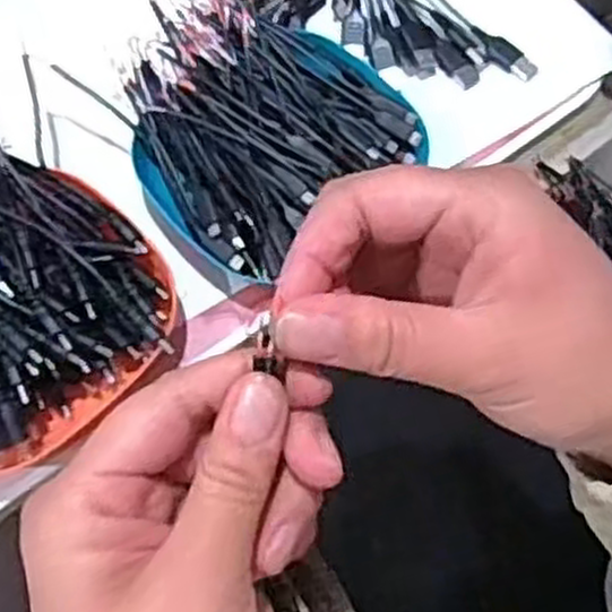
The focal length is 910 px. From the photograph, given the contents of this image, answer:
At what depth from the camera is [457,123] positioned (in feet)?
1.688

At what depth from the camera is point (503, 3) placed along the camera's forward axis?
0.544 meters

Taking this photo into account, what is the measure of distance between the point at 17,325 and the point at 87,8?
19.7 cm

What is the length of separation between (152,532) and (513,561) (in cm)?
24.5

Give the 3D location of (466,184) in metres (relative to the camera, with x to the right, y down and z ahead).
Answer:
(0.045, -0.034, 0.248)

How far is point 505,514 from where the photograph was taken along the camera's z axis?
1.467ft

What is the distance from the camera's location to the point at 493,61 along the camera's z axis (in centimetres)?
52.5

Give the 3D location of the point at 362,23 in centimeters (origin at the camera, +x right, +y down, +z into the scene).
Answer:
(3.4, -17.1, 53.5)

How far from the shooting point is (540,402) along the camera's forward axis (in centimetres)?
25.2

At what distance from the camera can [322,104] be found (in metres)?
0.486

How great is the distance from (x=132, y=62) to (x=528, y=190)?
30.9 centimetres

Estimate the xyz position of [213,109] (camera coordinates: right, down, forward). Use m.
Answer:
(-0.048, -0.105, 0.483)

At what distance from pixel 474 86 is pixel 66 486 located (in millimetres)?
360

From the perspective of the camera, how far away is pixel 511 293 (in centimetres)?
24.7

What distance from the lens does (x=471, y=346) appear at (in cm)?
24.8

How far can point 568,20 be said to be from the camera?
0.539 meters
